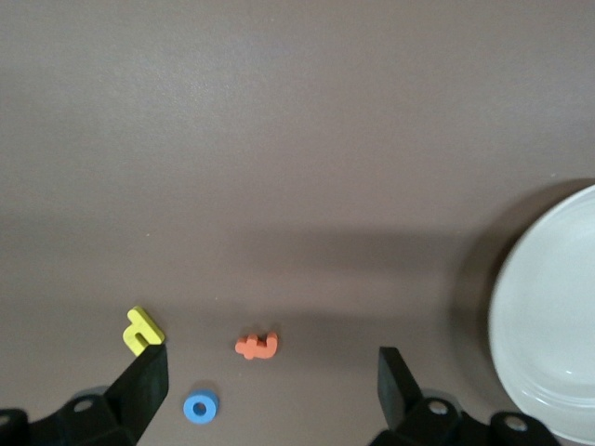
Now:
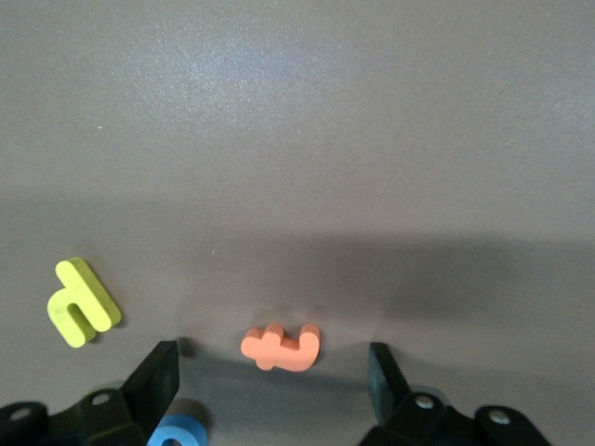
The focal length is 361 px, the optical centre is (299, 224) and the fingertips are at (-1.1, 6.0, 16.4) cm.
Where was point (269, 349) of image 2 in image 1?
[251, 348]
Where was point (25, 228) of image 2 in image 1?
[106, 292]
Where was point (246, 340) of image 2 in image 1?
[238, 344]
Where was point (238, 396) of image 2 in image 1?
[234, 374]
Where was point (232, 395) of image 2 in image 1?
[231, 374]
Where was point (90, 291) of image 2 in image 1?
[148, 324]
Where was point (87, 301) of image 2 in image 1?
[147, 330]
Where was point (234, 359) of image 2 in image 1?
[232, 354]
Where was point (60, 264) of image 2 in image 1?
[130, 311]
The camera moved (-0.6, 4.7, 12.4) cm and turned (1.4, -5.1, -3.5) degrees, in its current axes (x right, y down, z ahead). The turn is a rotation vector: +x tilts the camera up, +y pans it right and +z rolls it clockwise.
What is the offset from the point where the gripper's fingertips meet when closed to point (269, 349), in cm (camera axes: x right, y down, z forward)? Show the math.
Same point in image 1: (251, 348)
Lens distortion: small
Corrected for the turn = (251, 348) rotated by (-1.4, 5.1, 3.5) degrees = (275, 355)
Shift in x = 275 - 269 = 6 px, too small to triangulate
Depth by eye: about 14.4 cm
Right of the camera = (x - centre x) * depth / focal length = (269 - 299) * 14.4 / 361 = -1.2 cm
Down from the camera = (y - centre y) * depth / focal length = (349 - 224) * 14.4 / 361 = 5.0 cm
From the fingertips = (right, down, depth) - fingertips = (-1.2, 5.0, 14.4) - (-1.1, 6.0, 16.4) = (-0.1, -1.0, -2.0) cm
Would the fingertips close on that exact spot? maybe
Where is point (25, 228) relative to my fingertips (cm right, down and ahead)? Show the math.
Same point in image 1: (106, 292)
Lens distortion: small
Corrected for the turn = (106, 292) rotated by (-1.4, 5.1, 3.5) degrees = (141, 288)
Shift in x = 141 - 25 = 116 px
Pixels from centre = 141 - 299 = -158 px
Depth = (focal length * move right - pixels from centre * move ahead) / shift = (361 * (-0.6) - (-158) * 12.4) / 116 = (-216.6 - (-1959.2)) / 116 = 1742.6 / 116 = 15.0 cm
Right of the camera: about -11.6 cm
Down from the camera: about 0.2 cm
From the fingertips = (right, down, depth) - fingertips = (-11.6, 0.2, 15.0) - (-1.1, 6.0, 16.4) = (-10.5, -5.8, -1.4) cm
Would the fingertips close on that exact spot? no
